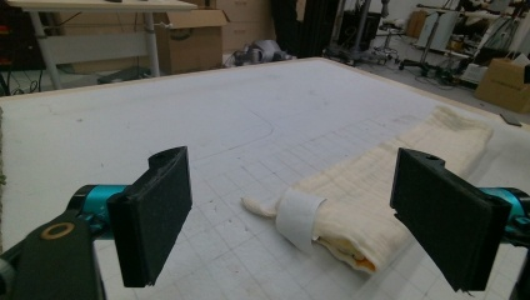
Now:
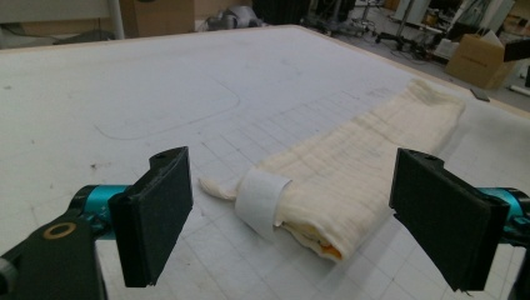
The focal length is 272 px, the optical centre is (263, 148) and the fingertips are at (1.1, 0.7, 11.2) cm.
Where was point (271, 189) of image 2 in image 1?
[308, 206]
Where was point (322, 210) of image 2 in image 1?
[355, 226]
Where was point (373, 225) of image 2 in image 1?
[404, 242]
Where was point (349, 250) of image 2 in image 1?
[382, 263]
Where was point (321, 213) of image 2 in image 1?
[355, 228]
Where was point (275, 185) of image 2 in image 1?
[311, 203]
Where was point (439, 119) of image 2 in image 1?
[466, 144]
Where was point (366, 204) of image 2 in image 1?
[396, 222]
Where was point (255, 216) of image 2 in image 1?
[294, 231]
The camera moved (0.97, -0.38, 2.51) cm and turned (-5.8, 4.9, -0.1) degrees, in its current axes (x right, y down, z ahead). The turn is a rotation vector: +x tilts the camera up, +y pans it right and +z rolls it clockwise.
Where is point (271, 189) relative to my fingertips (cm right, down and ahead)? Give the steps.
Match in image 1: (308, 206)
Lens distortion: small
Without the rotation = (308, 206) rotated by (5.8, -4.9, 0.1) degrees = (284, 177)
Disparity in x = 284 − 271 = 13 px
Pixels from centre = 284 − 263 = 21 px
Depth = (focal length × move right − pixels from centre × move ahead) ÷ disparity = (272 × 0.97 − 21 × 2.51) ÷ 13 = (263.84 − 52.71) ÷ 13 = 211.13 ÷ 13 = 16.2 cm
Right of the camera = (x − centre x) × depth ÷ focal length = (271 − 263) × 16.2 ÷ 272 = 0.5 cm
Down from the camera = (y − centre y) × depth ÷ focal length = (189 − 148) × 16.2 ÷ 272 = 2.4 cm
Offset = (right, down, depth) − fingertips = (0.5, 2.4, 16.2) − (1.1, 0.7, 11.2) = (-0.6, 1.7, 5.0) cm
Would the fingertips close on that exact spot? no
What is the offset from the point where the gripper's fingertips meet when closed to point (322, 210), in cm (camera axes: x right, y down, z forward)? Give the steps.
Match in image 1: (355, 226)
Lens distortion: small
Without the rotation = (355, 226) rotated by (5.8, -4.9, 0.1) degrees = (328, 196)
Disparity in y = 196 − 210 = -14 px
Pixels from centre = 196 − 148 = 48 px
Depth = (focal length × move down − pixels from centre × move ahead) ÷ disparity = (272 × (-0.38) − 48 × 2.51) ÷ (-14) = (-103.36 − 120.48) ÷ (-14) = -223.84 ÷ (-14) = 16.0 cm
Right of the camera = (x − centre x) × depth ÷ focal length = (322 − 263) × 16.0 ÷ 272 = 3.5 cm
Down from the camera = (y − centre y) × depth ÷ focal length = (210 − 148) × 16.0 ÷ 272 = 3.6 cm
Offset = (right, down, depth) − fingertips = (3.5, 3.6, 16.0) − (1.1, 0.7, 11.2) = (2.4, 2.9, 4.8) cm
Would the fingertips close on that exact spot? no
